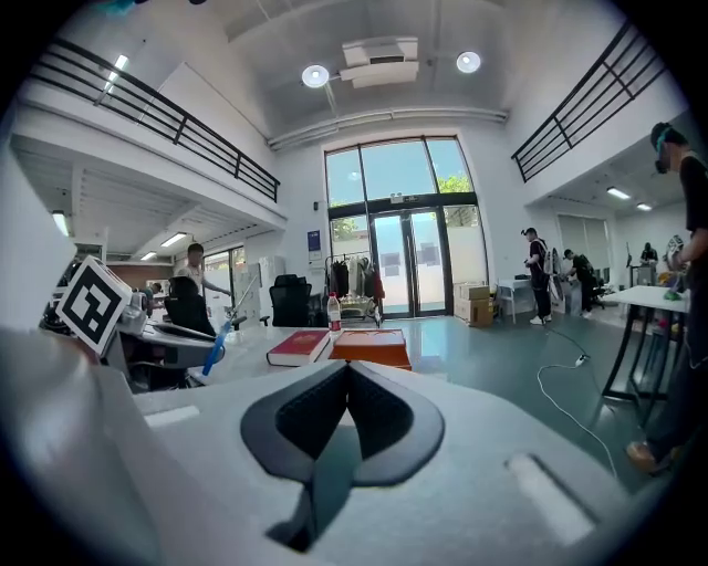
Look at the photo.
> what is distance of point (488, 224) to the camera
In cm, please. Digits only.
283.2
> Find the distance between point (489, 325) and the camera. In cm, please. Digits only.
235.7
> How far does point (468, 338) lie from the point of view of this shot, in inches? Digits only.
81.4
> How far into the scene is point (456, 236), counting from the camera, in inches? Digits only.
128.0
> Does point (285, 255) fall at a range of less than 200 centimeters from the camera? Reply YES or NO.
NO
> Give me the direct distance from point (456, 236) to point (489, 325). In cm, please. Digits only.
197.2
